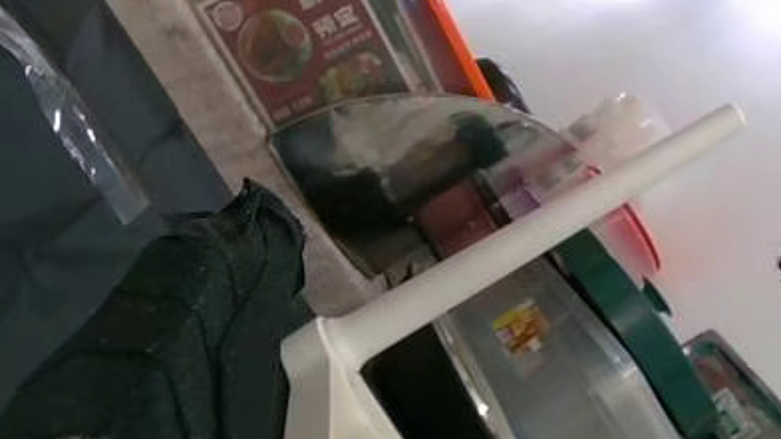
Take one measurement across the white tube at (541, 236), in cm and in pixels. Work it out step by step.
Actual span ≈ 37.7 cm
Edge pixels: (338, 347), (738, 130)
Span in pixels = √((738 - 338)² + (347 - 130)²) = 455 px
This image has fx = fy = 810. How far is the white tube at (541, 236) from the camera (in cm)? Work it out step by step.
Distance from the camera = focal length · actual span / span in pixels = 810 · 37.7 / 455 = 67.1 cm
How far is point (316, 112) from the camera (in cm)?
103.1
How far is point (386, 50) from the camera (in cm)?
105.9
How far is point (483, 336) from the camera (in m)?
0.942
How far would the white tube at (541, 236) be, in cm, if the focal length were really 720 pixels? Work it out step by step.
Distance from the camera = focal length · actual span / span in pixels = 720 · 37.7 / 455 = 59.7 cm
